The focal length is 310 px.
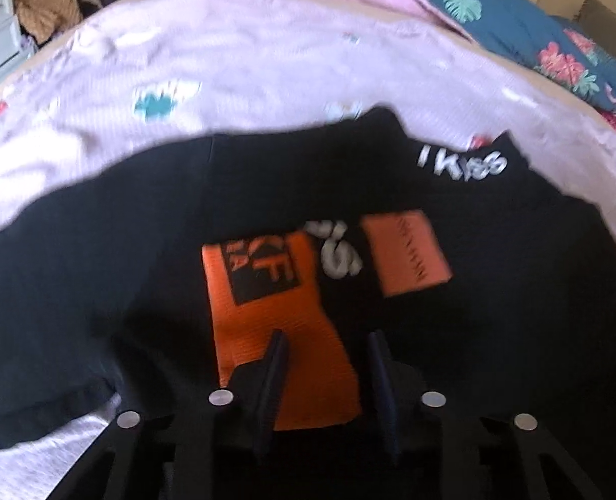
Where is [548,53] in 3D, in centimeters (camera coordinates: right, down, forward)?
(72.4, -62.6, 59.3)

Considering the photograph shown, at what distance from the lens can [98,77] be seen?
0.819ft

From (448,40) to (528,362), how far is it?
0.57m

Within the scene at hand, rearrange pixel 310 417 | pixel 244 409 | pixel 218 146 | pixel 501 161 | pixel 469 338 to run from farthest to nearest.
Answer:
pixel 501 161 > pixel 218 146 > pixel 469 338 > pixel 310 417 > pixel 244 409

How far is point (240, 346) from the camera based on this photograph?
11.7cm

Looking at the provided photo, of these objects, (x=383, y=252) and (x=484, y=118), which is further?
(x=484, y=118)

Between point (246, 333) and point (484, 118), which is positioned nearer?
point (246, 333)

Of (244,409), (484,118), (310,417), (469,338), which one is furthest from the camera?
(484,118)

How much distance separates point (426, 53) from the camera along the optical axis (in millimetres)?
406

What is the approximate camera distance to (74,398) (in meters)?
0.09

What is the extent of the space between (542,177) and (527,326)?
179mm

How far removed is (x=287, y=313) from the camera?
0.13m

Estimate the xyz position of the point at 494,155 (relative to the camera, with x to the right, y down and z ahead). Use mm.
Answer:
(165, -87, 233)

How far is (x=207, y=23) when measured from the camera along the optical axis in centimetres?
34.5

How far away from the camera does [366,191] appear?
0.595 ft

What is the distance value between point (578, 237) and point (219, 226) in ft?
0.92

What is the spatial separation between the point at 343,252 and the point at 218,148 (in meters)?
0.10

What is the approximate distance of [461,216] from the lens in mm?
185

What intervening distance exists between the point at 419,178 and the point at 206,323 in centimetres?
16.4

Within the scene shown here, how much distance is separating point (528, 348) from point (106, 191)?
250 mm

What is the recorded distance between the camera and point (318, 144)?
19.9 centimetres

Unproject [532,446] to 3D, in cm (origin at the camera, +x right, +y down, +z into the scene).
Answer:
(4.9, 4.3, 4.5)

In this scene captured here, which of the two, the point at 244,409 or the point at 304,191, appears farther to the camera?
the point at 304,191
